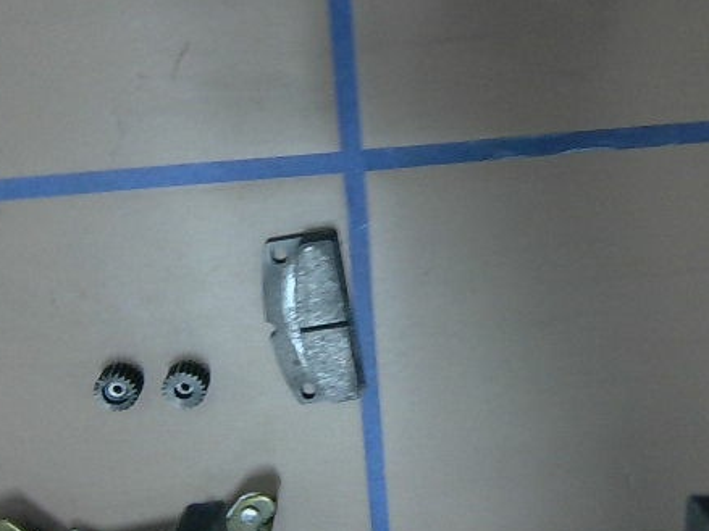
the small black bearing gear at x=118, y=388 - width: 2.1 centimetres
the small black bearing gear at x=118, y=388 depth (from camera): 37.4 centimetres
